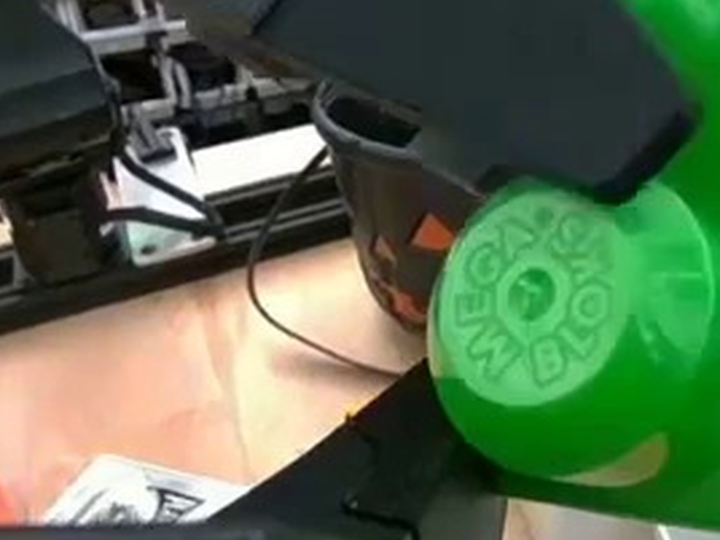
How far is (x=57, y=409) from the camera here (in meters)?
0.503

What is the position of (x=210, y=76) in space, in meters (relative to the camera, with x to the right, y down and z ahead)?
(-0.340, -0.463, 2.159)

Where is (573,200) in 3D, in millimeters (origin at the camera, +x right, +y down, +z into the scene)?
(19, -6, 73)

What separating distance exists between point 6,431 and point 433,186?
0.840 ft

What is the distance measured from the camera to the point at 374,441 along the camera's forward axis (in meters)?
0.073

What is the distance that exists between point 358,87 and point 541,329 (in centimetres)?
2.9

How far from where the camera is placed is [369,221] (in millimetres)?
451

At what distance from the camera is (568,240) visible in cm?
7.3

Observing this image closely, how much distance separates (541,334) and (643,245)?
1.1cm

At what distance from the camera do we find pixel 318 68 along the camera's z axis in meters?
0.085

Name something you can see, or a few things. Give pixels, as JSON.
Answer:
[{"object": "green two-stud block", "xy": [686, 167]}]

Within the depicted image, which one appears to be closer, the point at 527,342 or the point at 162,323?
the point at 527,342

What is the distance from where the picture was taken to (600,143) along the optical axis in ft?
0.230

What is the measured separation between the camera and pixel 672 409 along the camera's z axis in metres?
0.071

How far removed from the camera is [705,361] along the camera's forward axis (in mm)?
71

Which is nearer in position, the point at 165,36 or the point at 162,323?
the point at 162,323

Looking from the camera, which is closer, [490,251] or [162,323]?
[490,251]
